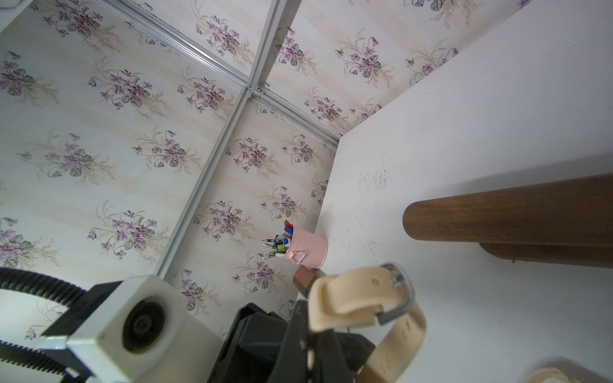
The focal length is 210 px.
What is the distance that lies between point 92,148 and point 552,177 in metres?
0.92

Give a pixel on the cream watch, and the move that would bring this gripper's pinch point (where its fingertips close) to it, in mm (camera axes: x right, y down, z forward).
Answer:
[358, 295], offset (20, -11, -8)

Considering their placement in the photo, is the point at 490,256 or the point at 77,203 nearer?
the point at 490,256

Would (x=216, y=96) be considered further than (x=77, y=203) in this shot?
Yes

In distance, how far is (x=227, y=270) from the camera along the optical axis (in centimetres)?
66.6

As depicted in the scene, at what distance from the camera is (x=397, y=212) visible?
44.5 cm

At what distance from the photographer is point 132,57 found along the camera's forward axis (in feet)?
2.12

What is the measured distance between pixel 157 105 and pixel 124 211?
1.012 feet

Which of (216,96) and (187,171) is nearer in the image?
(187,171)

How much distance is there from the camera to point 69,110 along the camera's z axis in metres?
0.56

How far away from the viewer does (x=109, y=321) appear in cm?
8.5

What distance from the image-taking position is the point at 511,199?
20.4 cm

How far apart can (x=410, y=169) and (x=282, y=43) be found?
484 mm

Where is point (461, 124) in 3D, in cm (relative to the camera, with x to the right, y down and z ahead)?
(27.8, -11.1, 39.1)

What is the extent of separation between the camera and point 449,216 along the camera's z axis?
10.00 inches

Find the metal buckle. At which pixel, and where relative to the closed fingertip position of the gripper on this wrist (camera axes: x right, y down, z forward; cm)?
(398, 291), offset (3.8, -1.0, -0.4)

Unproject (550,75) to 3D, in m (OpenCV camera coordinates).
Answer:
(0.335, -0.148, 0.297)

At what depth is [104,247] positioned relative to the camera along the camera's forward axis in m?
0.55

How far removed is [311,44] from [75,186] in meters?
0.70
